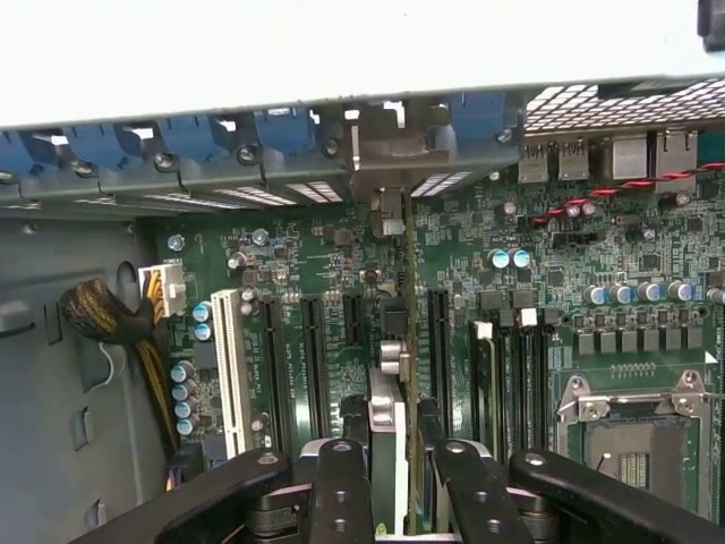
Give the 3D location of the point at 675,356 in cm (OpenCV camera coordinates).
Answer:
(15.5, 3.9, 21.7)

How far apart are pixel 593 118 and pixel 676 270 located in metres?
0.103

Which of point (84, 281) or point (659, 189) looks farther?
point (659, 189)

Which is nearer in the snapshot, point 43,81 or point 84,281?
point 43,81

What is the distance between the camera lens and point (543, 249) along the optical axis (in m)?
0.214

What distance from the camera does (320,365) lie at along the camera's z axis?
0.220 meters

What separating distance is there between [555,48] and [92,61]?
0.219ft

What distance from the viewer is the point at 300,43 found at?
6.3 cm

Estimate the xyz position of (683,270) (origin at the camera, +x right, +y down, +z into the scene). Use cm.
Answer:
(15.6, -0.4, 21.3)

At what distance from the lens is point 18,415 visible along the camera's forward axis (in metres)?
0.139

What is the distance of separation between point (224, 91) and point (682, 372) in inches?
9.72

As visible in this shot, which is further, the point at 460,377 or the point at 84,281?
the point at 460,377

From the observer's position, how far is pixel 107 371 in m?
0.183

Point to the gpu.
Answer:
[392, 455]

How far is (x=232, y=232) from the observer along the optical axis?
217 millimetres

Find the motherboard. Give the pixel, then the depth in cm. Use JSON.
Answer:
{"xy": [636, 306], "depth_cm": 21.5}

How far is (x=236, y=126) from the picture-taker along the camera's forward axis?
0.103 meters

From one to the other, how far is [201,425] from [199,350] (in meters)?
0.040

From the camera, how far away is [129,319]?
0.534ft
